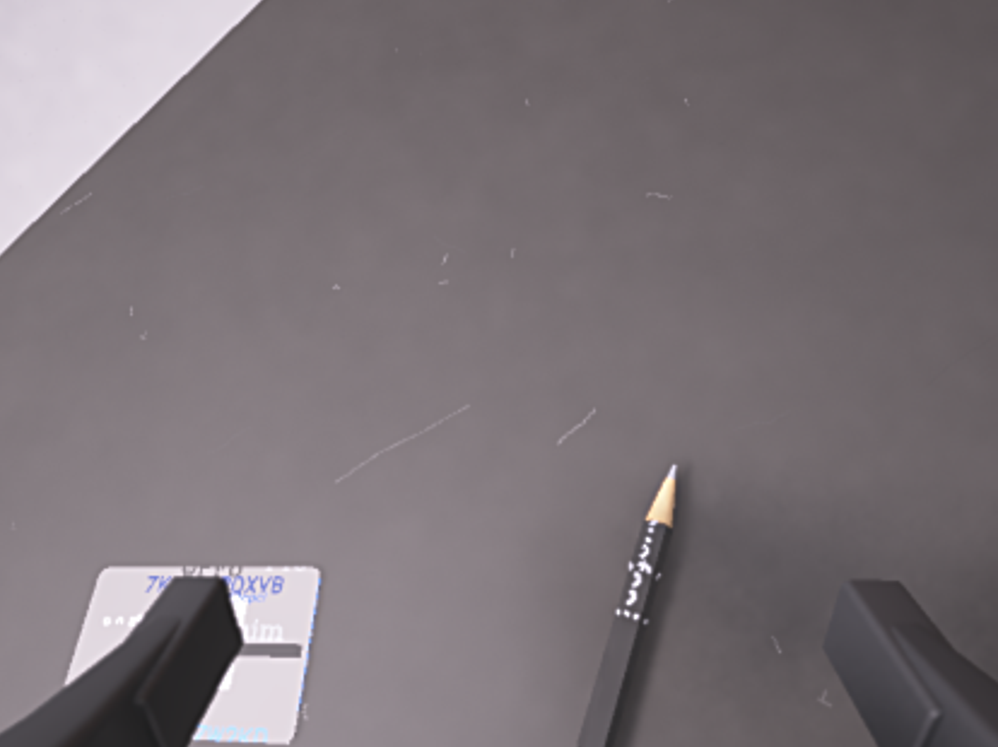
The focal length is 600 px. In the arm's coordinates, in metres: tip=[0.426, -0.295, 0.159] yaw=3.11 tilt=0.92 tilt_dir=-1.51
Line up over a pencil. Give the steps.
Pencil: pixel (623, 646)
Spot straight below the gripper: (562, 653)
Offset right in the image ≈ 0.018 m
Offset up in the image ≈ 0.002 m
Image right, in the arm's axes = (cos(yaw), sin(yaw)) = (cos(3.11), sin(3.11)) = (-1.000, 0.032)
Image up, in the arm's axes = (-sin(yaw), cos(yaw)) = (-0.032, -1.000)
Move = offset right × image right + offset up × image up = 0.018 × (-1.000, 0.032) + 0.002 × (-0.032, -1.000) = (-0.018, -0.001) m
Goal = tip + move = (0.426, -0.295) + (-0.018, -0.001) = (0.408, -0.296) m
Length of the move = √((-0.018)² + (-0.001)²) = 0.018 m
Lined up before the move (within 0.02 m)? 0.018 < 0.02, so yes
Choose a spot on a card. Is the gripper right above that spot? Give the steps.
Card: pixel (259, 671)
Spot straight below the gripper: (562, 653)
Offset right in the image ≈ -0.099 m
Offset up in the image ≈ -0.005 m
Image right, in the arm's axes = (cos(yaw), sin(yaw)) = (cos(3.11), sin(3.11)) = (-1.000, 0.032)
Image up, in the arm's axes = (-sin(yaw), cos(yaw)) = (-0.032, -1.000)
Move = offset right × image right + offset up × image up = -0.099 × (-1.000, 0.032) + (-0.005) × (-0.032, -1.000) = (0.099, 0.002) m
Goal = tip + move = (0.426, -0.295) + (0.099, 0.002) = (0.525, -0.293) m
Length of the move = √(0.099² + 0.002²) = 0.099 m
Lined up (within 0.02 m)? 0.099 ≥ 0.02, so no
